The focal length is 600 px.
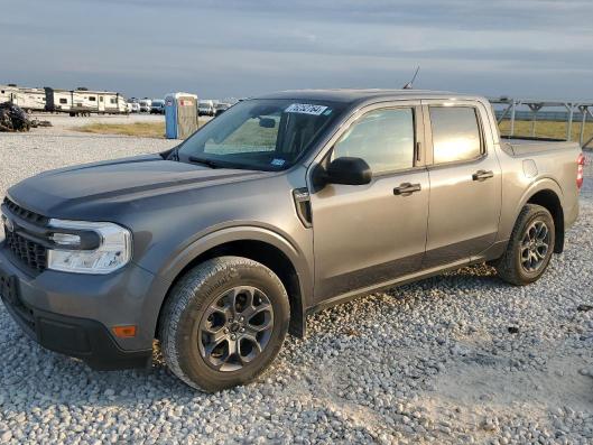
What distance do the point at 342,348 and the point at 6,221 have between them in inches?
96.0

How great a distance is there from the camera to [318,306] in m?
4.11

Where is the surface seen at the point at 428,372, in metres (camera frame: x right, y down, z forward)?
(0.89, 1.01, 3.98)

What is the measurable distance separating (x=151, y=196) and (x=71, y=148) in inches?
668

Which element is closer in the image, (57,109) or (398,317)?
(398,317)

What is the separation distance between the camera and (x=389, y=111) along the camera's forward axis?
449cm

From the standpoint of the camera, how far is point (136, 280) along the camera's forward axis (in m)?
3.24

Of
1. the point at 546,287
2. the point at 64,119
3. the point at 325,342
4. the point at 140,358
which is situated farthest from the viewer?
the point at 64,119

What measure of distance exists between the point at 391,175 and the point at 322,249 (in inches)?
33.4

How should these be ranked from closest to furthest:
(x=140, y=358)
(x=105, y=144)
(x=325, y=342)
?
(x=140, y=358) < (x=325, y=342) < (x=105, y=144)

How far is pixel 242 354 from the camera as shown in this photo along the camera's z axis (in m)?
3.73

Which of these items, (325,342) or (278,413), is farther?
(325,342)

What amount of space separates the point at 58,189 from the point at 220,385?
5.05 ft

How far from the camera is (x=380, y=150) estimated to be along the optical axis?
4.38m

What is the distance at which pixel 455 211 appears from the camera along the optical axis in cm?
479

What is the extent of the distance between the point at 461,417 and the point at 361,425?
2.01 feet

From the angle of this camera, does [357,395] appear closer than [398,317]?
Yes

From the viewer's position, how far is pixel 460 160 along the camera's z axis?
489 centimetres

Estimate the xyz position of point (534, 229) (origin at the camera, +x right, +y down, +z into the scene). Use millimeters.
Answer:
(2287, 65, 5661)

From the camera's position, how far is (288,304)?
12.6 ft

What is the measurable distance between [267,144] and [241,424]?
6.67ft

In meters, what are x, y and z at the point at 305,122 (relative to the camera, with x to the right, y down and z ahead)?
(0.07, -0.72, 4.31)

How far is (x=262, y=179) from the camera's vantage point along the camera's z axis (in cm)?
376
